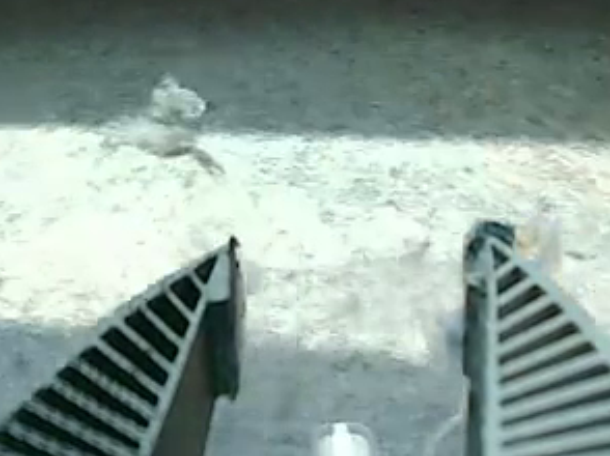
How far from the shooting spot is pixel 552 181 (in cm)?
32.9

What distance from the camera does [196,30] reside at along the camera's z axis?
0.387 metres

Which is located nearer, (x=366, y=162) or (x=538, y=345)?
(x=538, y=345)

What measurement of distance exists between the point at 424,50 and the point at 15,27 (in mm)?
173

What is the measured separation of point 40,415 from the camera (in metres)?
0.100

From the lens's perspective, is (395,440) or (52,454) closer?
(52,454)

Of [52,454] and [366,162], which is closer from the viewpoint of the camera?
[52,454]

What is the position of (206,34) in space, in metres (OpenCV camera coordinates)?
(-0.041, -0.081, 0.385)

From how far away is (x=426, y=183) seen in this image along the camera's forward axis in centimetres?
32.9

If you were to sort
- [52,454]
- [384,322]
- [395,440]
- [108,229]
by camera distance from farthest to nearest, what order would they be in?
[108,229]
[384,322]
[395,440]
[52,454]

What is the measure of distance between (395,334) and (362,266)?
0.027m

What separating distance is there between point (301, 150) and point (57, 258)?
9.5 cm

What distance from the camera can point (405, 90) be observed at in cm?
36.2

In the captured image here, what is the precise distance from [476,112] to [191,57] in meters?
0.116

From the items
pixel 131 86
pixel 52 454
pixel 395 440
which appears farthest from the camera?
pixel 131 86

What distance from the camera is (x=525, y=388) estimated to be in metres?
0.102

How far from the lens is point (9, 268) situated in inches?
11.93

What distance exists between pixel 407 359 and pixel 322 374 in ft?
0.084

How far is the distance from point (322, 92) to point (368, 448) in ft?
0.507

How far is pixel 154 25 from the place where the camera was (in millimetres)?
389

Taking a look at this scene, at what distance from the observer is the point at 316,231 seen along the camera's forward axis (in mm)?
314

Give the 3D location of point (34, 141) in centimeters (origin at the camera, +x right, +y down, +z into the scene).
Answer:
(-10.1, -3.2, 34.2)

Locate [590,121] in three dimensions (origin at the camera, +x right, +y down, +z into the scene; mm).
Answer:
(105, -40, 349)
